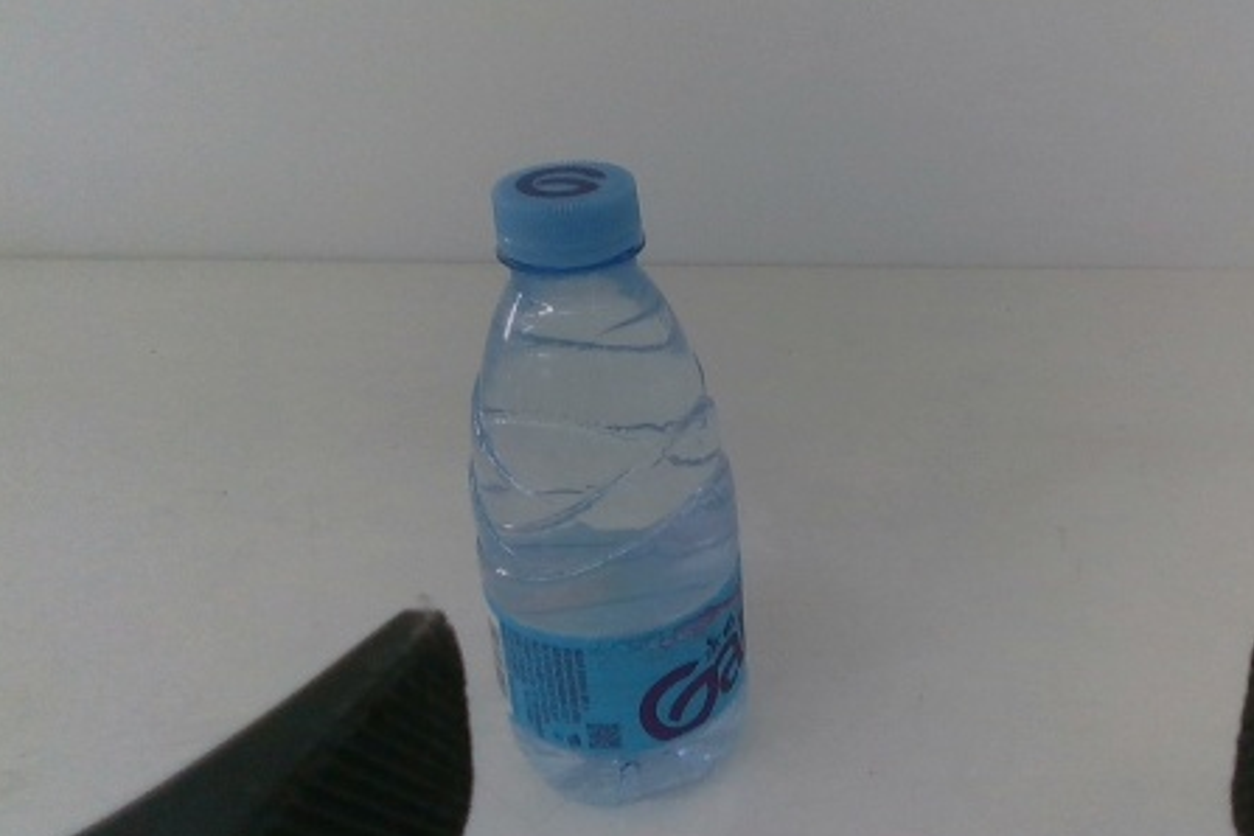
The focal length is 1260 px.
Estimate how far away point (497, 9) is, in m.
0.60
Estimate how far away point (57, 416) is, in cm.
52.0
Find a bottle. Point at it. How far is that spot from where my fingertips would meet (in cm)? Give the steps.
Where the fingertips would meet: at (848, 716), depth ≈ 11.9 cm
Bottle: at (607, 509), depth ≈ 28.7 cm
Forward = object depth − fingertip depth = 28.7 − 11.9 = 16.8 cm
Right of the fingertips ≈ -4.4 cm
Down from the fingertips ≈ -0.1 cm
Distance = √(forward² + right² + down²) = √(16.8² + (-4.4)² + (-0.1)²) = 17.4 cm
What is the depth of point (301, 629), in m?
0.40
